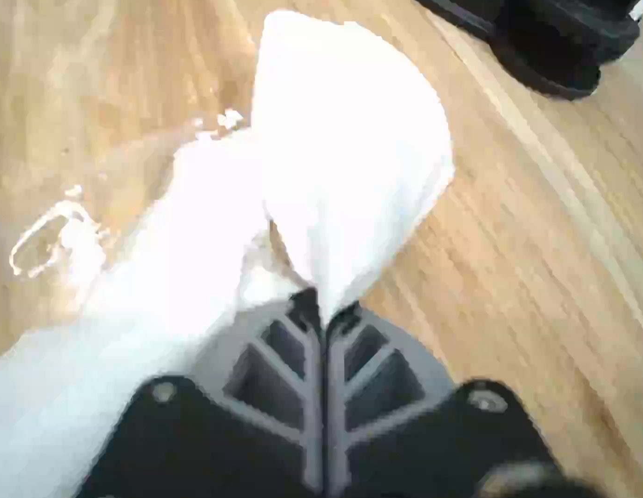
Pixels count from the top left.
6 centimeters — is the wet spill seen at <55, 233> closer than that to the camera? no
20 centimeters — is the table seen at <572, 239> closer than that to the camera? yes
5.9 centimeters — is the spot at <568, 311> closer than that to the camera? no
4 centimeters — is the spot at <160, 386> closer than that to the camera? no
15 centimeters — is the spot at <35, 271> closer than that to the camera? yes
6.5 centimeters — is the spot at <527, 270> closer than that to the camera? no
